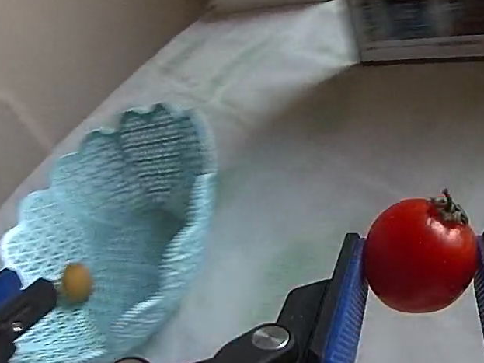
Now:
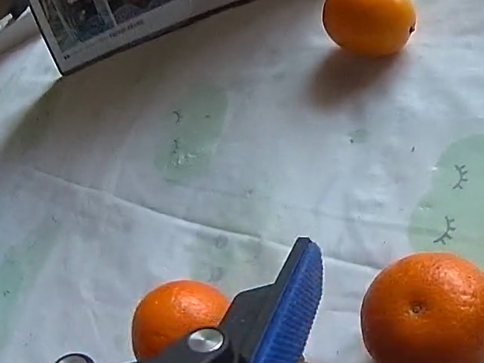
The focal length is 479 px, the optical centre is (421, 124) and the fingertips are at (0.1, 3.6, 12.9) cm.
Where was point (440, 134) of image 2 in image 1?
out of view
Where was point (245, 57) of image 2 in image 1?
out of view
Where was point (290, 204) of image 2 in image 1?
out of view
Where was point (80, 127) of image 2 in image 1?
[402, 130]
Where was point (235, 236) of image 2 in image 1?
out of view
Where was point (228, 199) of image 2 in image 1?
out of view
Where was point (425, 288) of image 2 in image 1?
out of view
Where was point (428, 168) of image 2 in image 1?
out of view
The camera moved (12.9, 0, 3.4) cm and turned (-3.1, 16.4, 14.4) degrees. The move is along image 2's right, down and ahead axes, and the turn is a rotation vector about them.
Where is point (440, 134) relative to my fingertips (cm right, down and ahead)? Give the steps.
In image 1: out of view, so can't triangulate
Estimated depth ≈ 18.9 cm
Right of the camera = (x - centre x) · depth / focal length = (440 - 421) · 18.9 / 479 = 0.7 cm
Down from the camera = (y - centre y) · depth / focal length = (134 - 124) · 18.9 / 479 = 0.4 cm
Offset = (right, down, depth) - fingertips = (0.7, 0.4, 18.9) - (0.1, 3.6, 12.9) = (0.6, -3.2, 6.0) cm
Would the fingertips close on that exact spot? no
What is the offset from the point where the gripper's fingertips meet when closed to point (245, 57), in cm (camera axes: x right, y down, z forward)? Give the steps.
In image 1: out of view, so can't triangulate
Estimated depth ≈ 25.4 cm
Right of the camera ≈ -9.8 cm
Down from the camera ≈ -3.8 cm
Offset = (right, down, depth) - fingertips = (-9.8, -3.8, 25.4) - (0.1, 3.6, 12.9) = (-9.9, -7.4, 12.5) cm
Would the fingertips close on that exact spot? no
